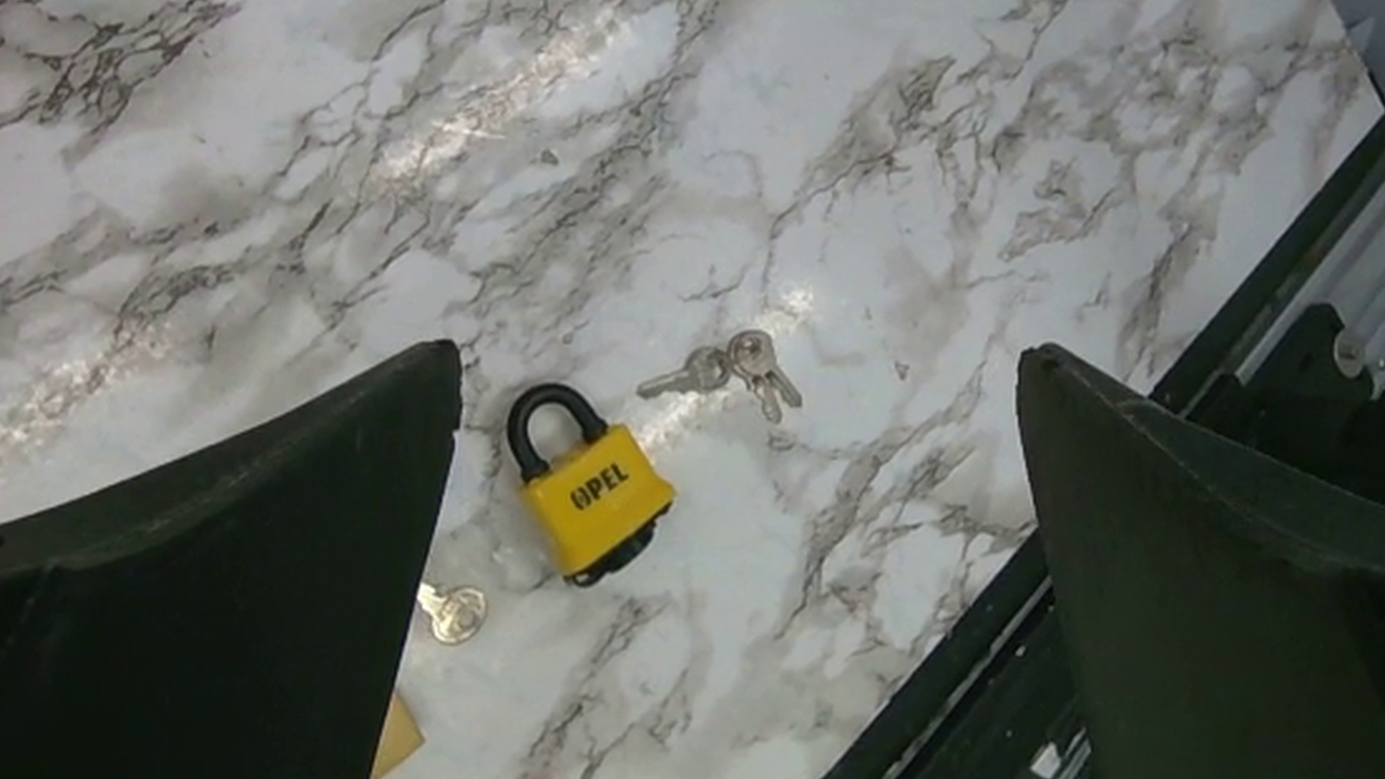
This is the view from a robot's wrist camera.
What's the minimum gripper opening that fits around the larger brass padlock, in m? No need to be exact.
0.04 meters
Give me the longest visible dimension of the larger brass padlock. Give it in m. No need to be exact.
0.07 meters
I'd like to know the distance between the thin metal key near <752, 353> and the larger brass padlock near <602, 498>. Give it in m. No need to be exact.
0.09 meters
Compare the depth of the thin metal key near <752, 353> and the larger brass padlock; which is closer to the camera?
The larger brass padlock
